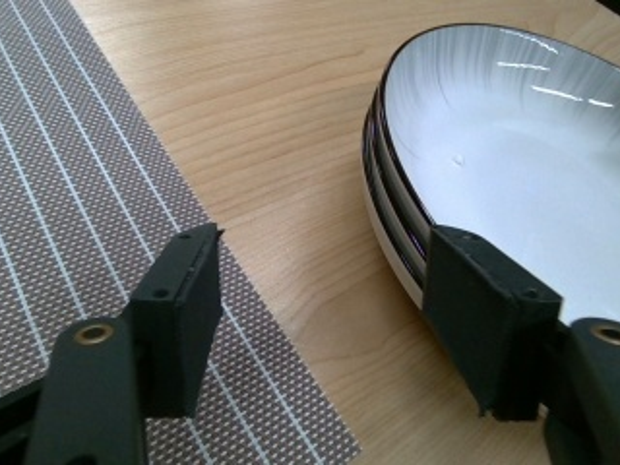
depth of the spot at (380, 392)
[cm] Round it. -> Around 13 centimeters.
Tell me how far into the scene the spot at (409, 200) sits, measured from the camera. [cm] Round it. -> It's roughly 12 centimeters from the lens.
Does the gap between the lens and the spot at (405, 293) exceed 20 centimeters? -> No.
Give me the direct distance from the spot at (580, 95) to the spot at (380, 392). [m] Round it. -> ~0.17 meters
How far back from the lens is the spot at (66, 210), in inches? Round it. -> Looks like 5 inches.
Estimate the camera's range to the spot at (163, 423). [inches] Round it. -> 4 inches from the camera.
